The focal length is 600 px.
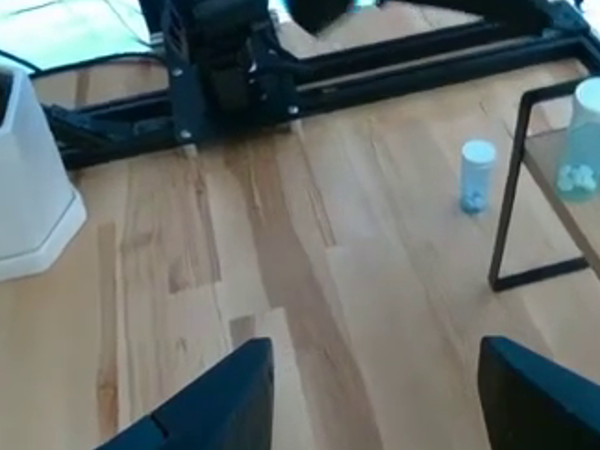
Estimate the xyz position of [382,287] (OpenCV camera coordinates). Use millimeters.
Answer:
(66, 50, 470)

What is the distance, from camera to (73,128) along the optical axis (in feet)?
1.893

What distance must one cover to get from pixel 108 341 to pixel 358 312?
0.195 meters

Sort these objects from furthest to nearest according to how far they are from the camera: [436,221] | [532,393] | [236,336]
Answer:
1. [436,221]
2. [236,336]
3. [532,393]

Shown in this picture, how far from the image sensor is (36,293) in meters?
0.509

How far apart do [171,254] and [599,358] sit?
346 mm

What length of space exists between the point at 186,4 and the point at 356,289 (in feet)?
0.897

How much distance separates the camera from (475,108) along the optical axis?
0.598 meters

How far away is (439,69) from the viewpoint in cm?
62.3

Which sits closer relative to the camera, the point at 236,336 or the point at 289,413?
the point at 289,413

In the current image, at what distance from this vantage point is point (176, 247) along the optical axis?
0.525 m

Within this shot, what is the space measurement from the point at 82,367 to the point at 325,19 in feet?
1.057

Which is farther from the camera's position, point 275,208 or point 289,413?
point 275,208

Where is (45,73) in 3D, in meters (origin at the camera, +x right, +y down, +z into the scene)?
(-0.298, -0.178, 0.728)

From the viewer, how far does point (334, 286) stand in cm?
47.6

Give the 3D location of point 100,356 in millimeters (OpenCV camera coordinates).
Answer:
(-151, 101, 459)

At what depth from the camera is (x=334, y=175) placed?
1.834ft

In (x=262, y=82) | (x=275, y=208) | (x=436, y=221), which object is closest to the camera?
(x=436, y=221)

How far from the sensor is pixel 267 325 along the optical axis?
1.508ft

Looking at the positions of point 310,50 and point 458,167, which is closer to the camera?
point 458,167

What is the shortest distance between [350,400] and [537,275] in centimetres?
17.8

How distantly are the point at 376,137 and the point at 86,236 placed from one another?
0.937 ft

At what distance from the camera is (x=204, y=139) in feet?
1.933
